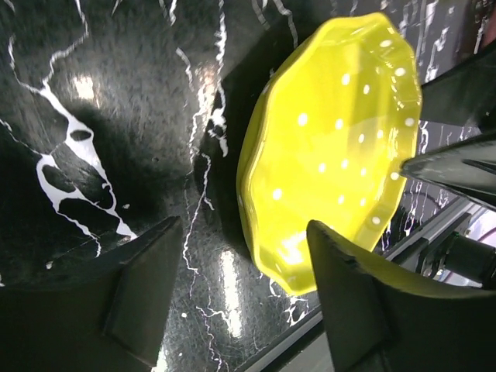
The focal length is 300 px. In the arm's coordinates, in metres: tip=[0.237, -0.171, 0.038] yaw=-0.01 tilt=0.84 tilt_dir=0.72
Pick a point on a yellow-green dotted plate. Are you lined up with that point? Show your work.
Yellow-green dotted plate: at (331, 135)
Going straight down, the gripper lands at: (208, 207)
Offset right in the image ≈ 0.094 m
Offset up in the image ≈ 0.033 m
Image right, in the arm's axes = (cos(yaw), sin(yaw)) = (cos(-0.01), sin(-0.01)) = (1.000, -0.010)
Image up, in the arm's axes = (-sin(yaw), cos(yaw)) = (0.010, 1.000)
Move = offset right × image right + offset up × image up = 0.094 × (1.000, -0.010) + 0.033 × (0.010, 1.000) = (0.094, 0.032) m
New position = tip + move = (0.237, -0.171) + (0.094, 0.032) = (0.331, -0.139) m
Distance to move = √(0.094² + 0.032²) = 0.099 m
Lined up (within 0.02 m)? 0.099 ≥ 0.02, so no
